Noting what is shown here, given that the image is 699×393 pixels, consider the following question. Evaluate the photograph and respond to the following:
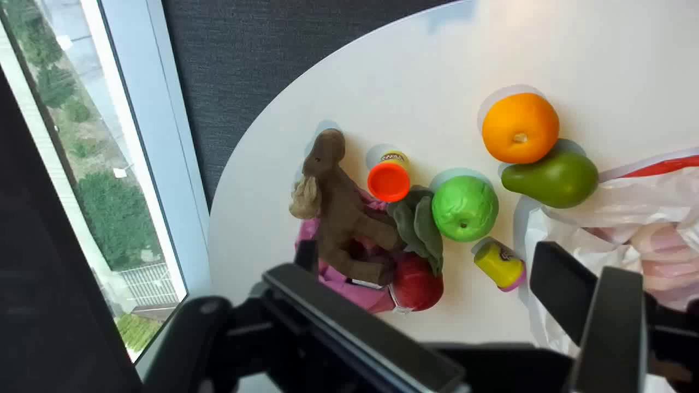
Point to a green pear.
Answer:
(554, 177)

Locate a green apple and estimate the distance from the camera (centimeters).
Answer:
(464,210), 46.0 centimeters

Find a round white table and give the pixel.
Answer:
[261, 180]

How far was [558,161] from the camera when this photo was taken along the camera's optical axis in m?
0.43

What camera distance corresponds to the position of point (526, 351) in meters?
0.09

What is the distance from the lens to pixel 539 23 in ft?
1.33

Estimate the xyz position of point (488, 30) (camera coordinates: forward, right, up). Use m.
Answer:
(0.418, 0.143, 0.176)

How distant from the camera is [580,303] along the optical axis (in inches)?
5.13

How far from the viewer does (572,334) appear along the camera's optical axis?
0.446 ft

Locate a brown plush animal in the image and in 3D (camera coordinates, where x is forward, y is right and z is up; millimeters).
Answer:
(338, 218), at (511, -16, -25)

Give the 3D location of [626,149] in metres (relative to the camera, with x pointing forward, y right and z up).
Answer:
(0.448, 0.308, 0.055)

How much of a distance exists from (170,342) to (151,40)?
5.009 feet

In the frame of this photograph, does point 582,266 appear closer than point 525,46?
Yes

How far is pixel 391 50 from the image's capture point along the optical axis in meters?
0.45

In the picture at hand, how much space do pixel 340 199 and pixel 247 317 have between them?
0.40 m

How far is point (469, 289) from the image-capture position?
608mm

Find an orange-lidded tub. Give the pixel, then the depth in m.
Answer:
[388, 180], 0.484 m

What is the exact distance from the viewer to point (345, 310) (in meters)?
0.10

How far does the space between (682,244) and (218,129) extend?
4.630 feet

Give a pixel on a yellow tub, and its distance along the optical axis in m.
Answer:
(496, 265), 0.528 m

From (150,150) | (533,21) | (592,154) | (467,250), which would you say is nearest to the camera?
(533,21)

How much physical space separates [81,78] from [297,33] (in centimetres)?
90.3

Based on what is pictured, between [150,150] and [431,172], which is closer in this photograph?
[431,172]
